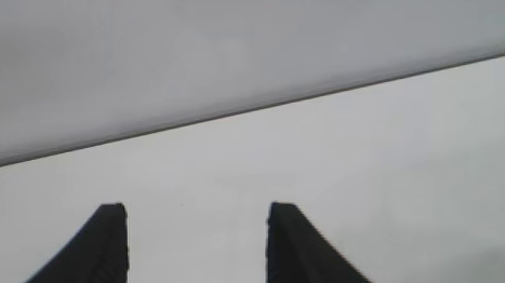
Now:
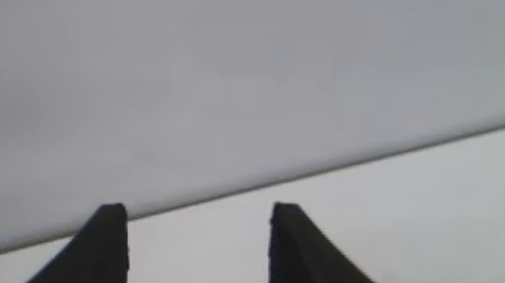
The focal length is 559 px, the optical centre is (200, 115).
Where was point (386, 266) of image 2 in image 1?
[426, 201]
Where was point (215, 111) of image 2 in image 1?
[223, 0]
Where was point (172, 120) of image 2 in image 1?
[167, 9]
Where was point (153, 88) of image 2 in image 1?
out of view
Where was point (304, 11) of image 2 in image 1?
out of view
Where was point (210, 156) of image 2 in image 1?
[213, 63]
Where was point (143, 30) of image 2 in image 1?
out of view
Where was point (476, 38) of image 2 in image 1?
out of view
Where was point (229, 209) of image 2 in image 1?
[235, 130]
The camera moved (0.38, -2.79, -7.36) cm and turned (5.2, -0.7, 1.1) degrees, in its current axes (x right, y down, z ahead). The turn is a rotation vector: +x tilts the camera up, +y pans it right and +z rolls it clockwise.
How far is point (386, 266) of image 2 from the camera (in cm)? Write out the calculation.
In image 1: (426, 201)
Lens distortion: small
Without the rotation = (426, 201) rotated by (-5.2, 0.7, -1.1) degrees = (440, 250)
Shift in x = 440 - 386 = 54 px
Pixels from centre = 440 - 200 = 240 px
Depth = (focal length * move right - pixels from centre * move ahead) / shift = (559 * 0.38 - 240 * (-7.36)) / 54 = (212.42 - (-1766.4)) / 54 = 1978.82 / 54 = 36.6 cm
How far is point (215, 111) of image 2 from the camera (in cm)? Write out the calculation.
In image 1: (223, 0)
Lens distortion: small
Without the rotation = (223, 0) rotated by (-5.2, 0.7, -1.1) degrees = (228, 52)
Shift in y = 52 - 111 = -59 px
Pixels from centre = 52 - 115 = -63 px
Depth = (focal length * move down - pixels from centre * move ahead) / shift = (559 * (-2.79) - (-63) * (-7.36)) / (-59) = (-1559.61 - 463.68) / (-59) = -2023.29 / (-59) = 34.3 cm
